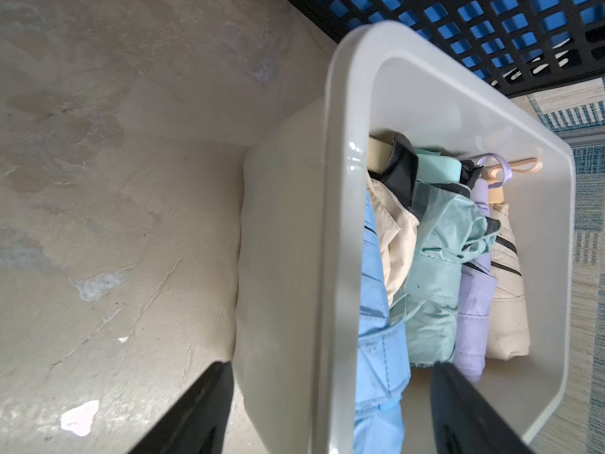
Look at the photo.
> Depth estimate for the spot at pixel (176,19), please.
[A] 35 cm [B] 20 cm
B
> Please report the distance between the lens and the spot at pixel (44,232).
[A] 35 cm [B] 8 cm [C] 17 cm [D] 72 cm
C
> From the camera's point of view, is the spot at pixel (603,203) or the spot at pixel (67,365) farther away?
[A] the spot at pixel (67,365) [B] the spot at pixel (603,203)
B
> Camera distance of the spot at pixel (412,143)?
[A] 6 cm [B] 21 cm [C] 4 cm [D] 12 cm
B
